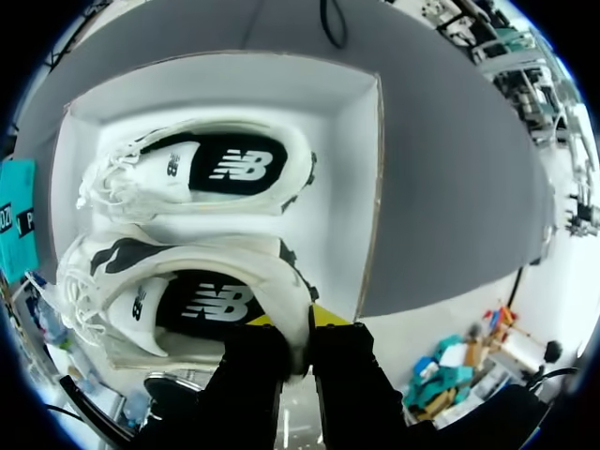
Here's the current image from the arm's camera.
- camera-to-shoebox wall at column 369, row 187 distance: 14.9 centimeters
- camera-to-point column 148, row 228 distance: 19.2 centimeters
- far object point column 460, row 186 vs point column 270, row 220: Point column 460, row 186
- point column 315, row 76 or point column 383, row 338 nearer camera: Point column 315, row 76
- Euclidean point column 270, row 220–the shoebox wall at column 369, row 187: 11.9 centimeters
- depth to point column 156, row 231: 19.6 centimeters
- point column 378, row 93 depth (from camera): 13.0 centimeters
